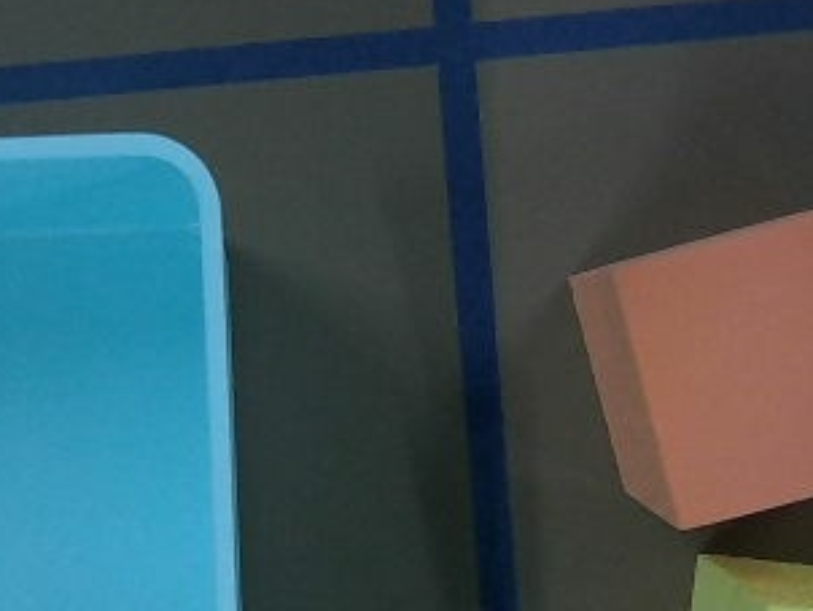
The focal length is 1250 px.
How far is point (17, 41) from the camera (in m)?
0.336
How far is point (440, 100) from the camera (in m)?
0.332
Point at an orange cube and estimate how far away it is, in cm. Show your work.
Position in the image: (765, 378)
Edge pixels: (727, 232), (798, 498)
Span in pixels = √((798 − 727)² + (498 − 232)²) = 275 px
Physical span ≈ 6.1 cm
Depth = focal length × physical span / span in pixels = 1250 × 6.1 / 275 = 27.7 cm
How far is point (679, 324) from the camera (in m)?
0.276
